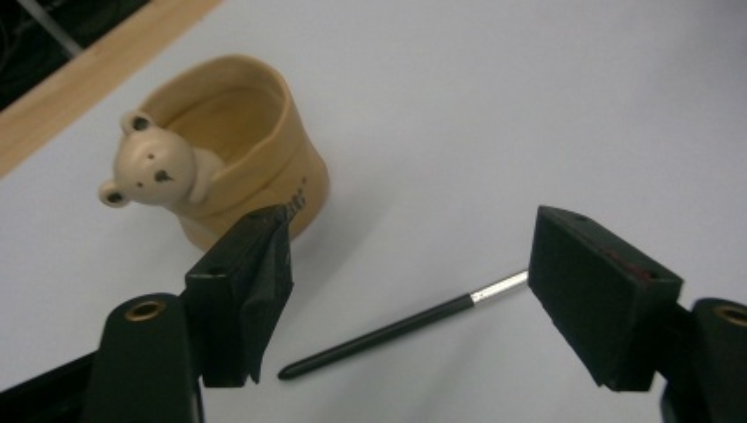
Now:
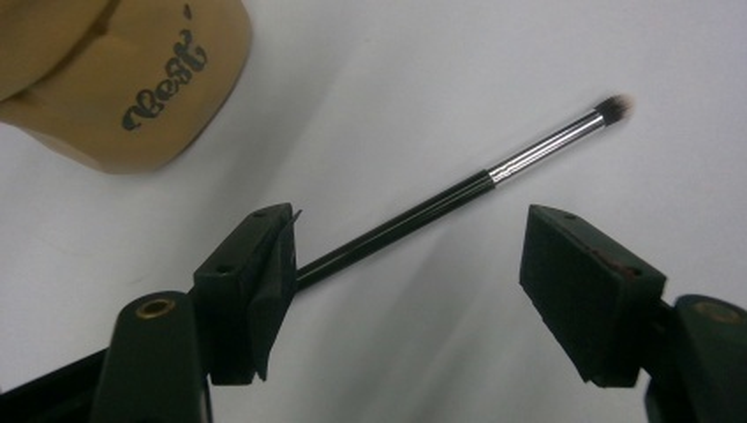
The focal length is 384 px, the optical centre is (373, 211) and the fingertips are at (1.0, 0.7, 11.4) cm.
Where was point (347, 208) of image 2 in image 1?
[372, 307]
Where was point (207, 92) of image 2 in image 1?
[298, 223]
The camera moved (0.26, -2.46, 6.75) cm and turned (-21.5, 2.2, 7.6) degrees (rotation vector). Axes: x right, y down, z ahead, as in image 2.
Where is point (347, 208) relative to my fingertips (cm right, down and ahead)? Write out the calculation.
In image 1: (372, 307)
Lens distortion: small
With the camera's turn undone = (372, 307) rotated by (21.5, -2.2, -7.6) degrees = (360, 161)
Disparity in y = 161 - 208 = -47 px
Pixels from centre = 161 - 211 = -50 px
Depth = (focal length * move down - pixels from centre * move ahead) / disparity = (384 * (-2.46) - (-50) * 6.75) / (-47) = (-944.64 - (-337.5)) / (-47) = -607.14 / (-47) = 12.9 cm
Right of the camera = (x - centre x) * depth / focal length = (347 - 373) * 12.9 / 384 = -0.9 cm
Down from the camera = (y - centre y) * depth / focal length = (208 - 211) * 12.9 / 384 = -0.1 cm
From the fingertips = (right, down, depth) - fingertips = (-0.9, -0.1, 12.9) - (1.0, 0.7, 11.4) = (-1.9, -0.8, 1.5) cm
Between the fingers? no
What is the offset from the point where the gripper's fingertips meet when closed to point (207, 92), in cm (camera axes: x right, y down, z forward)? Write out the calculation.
In image 1: (298, 223)
Lens distortion: small
With the camera's turn undone = (298, 223) rotated by (21.5, -2.2, -7.6) degrees = (270, 85)
Disparity in x = 270 - 207 = 63 px
Pixels from centre = 270 - 373 = -103 px
Depth = (focal length * move right - pixels from centre * move ahead) / disparity = (384 * 0.26 - (-103) * 6.75) / 63 = (99.84 - (-695.25)) / 63 = 795.09 / 63 = 12.6 cm
Right of the camera = (x - centre x) * depth / focal length = (207 - 373) * 12.6 / 384 = -5.4 cm
Down from the camera = (y - centre y) * depth / focal length = (92 - 211) * 12.6 / 384 = -3.9 cm
From the fingertips = (right, down, depth) - fingertips = (-5.4, -3.9, 12.6) - (1.0, 0.7, 11.4) = (-6.4, -4.6, 1.2) cm
Between the fingers? no
